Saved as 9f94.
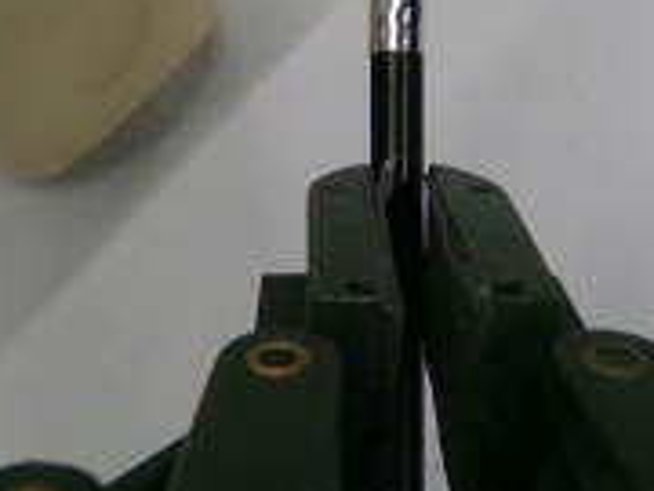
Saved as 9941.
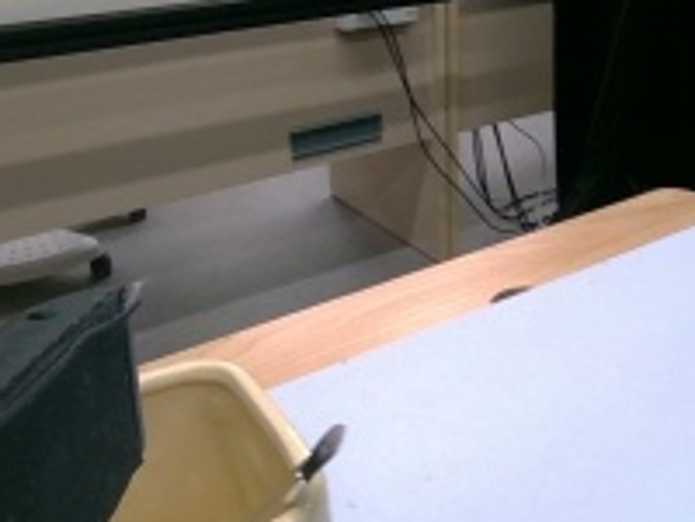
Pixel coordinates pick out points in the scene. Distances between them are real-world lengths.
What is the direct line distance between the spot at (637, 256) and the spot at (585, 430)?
Between the spot at (637, 256) and the spot at (585, 430), the distance is 195 mm.

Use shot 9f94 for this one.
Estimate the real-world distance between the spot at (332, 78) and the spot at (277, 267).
The distance from the spot at (332, 78) to the spot at (277, 267) is 56 mm.

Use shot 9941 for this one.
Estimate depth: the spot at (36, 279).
In camera coordinates, the spot at (36, 279) has a depth of 1940 mm.

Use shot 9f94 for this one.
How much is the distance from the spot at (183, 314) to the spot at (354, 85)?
Straight-line distance, the spot at (183, 314) to the spot at (354, 85): 77 mm.

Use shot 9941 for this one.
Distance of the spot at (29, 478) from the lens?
The spot at (29, 478) lies at roughly 72 mm from the camera.

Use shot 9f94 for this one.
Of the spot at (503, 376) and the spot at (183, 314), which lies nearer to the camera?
Looking at the spot at (503, 376) and the spot at (183, 314), the camera sits closer to the spot at (503, 376).

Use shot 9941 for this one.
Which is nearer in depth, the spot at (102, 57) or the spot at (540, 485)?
Between the spot at (540, 485) and the spot at (102, 57), the nearer to the camera turns out to be the spot at (540, 485).

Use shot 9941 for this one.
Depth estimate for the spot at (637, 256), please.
The image puts the spot at (637, 256) at a depth of 506 mm.

